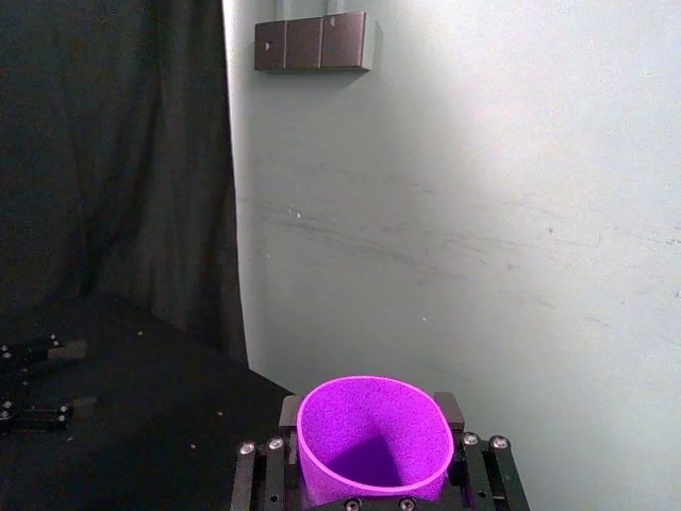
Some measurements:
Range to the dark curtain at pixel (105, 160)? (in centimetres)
I'd say 82.5cm.

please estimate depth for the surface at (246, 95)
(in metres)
Depth: 0.948m.

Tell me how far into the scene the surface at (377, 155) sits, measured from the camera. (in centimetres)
78.3cm from the camera.

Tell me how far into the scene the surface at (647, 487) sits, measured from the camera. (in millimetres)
Maybe 629mm.

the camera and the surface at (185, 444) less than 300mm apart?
no

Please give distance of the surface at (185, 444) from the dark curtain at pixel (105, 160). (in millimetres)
602mm or so.

